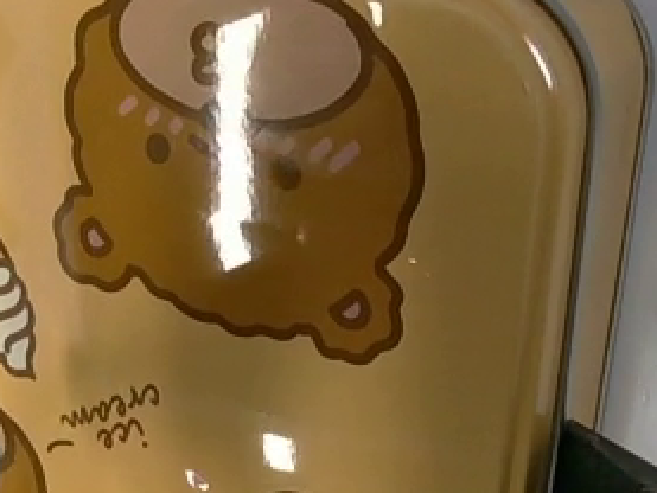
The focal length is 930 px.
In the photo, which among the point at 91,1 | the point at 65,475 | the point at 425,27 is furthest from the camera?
the point at 65,475

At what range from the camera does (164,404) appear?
0.15 metres

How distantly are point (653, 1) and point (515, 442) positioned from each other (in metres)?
0.08

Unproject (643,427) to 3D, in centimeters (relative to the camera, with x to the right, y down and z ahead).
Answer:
(6.0, 3.4, 17.6)

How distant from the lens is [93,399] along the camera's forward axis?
0.15m

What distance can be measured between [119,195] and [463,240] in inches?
2.13

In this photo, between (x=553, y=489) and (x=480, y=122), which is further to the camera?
(x=553, y=489)

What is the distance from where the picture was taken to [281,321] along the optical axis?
0.435 feet

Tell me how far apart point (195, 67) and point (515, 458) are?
6.8 cm

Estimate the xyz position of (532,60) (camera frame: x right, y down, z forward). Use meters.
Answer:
(0.023, -0.021, 0.109)

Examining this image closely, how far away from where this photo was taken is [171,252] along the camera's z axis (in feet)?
0.46

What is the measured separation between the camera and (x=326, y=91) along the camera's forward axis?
0.395ft

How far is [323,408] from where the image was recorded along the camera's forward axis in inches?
5.24

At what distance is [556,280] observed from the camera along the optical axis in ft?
0.38

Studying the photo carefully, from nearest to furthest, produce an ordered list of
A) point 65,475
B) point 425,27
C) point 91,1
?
point 425,27 < point 91,1 < point 65,475

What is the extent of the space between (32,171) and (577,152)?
8.5 centimetres

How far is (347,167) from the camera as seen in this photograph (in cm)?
12.2

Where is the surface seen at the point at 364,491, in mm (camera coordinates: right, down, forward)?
(5, 36, 133)

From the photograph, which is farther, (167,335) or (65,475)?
(65,475)

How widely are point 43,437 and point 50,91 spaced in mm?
63

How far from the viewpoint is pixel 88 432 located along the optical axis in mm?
158
